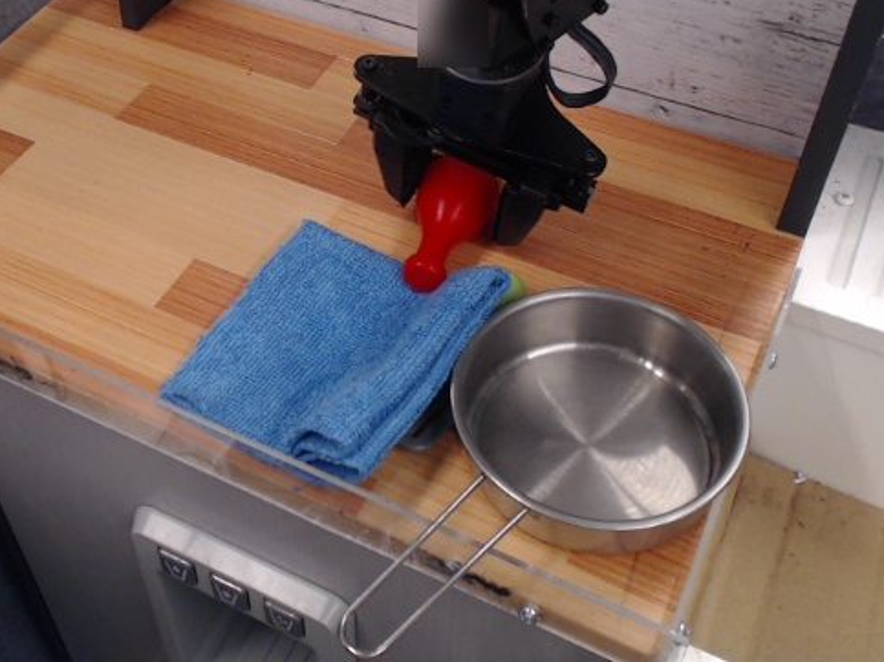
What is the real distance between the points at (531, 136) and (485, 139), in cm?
1.7
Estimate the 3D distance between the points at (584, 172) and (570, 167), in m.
0.006
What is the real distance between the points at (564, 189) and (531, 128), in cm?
2.8
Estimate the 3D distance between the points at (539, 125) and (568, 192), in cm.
2.9
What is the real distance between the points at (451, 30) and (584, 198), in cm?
9.0
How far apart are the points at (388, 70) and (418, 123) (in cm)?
2.5
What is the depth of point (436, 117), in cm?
41.8
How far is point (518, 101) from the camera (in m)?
0.408
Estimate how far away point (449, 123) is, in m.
0.417
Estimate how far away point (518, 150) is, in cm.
41.1
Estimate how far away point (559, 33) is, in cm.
36.4
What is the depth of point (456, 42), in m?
0.380
